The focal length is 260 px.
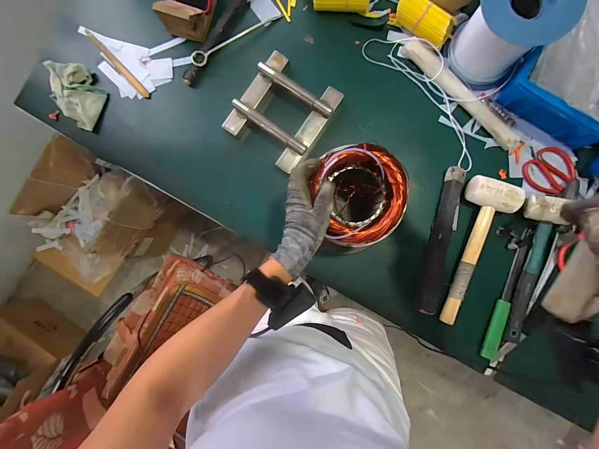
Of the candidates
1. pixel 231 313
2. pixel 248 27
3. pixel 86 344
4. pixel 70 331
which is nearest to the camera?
pixel 231 313

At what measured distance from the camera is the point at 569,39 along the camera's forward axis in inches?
16.75

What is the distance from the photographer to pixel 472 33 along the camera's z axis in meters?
0.490

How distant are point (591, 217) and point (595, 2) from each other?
50.7cm

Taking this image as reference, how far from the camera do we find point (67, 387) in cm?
63.3

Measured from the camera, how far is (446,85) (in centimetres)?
54.2

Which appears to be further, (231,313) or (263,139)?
(263,139)

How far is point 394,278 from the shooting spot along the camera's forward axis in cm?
55.2

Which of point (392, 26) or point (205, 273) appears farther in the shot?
point (205, 273)

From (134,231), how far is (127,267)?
0.395 m

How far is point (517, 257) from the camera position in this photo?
0.519 meters

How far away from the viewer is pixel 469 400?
1216 millimetres

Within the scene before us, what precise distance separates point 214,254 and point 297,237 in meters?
1.053

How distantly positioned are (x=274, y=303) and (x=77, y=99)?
622mm

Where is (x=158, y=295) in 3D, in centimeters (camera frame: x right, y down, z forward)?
(-42.0, 21.0, 78.0)

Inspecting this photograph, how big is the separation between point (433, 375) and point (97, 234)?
1521 mm

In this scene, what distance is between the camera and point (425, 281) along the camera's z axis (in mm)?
525

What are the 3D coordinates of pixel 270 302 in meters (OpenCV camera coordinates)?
(-0.036, 0.095, 0.321)

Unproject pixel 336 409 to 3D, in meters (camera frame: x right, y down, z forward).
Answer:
(0.038, 0.191, 0.271)

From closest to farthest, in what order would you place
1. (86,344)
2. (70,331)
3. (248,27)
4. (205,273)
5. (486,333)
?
(486,333), (248,27), (86,344), (205,273), (70,331)

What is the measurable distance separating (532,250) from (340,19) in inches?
24.03

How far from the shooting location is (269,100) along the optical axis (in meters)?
0.569
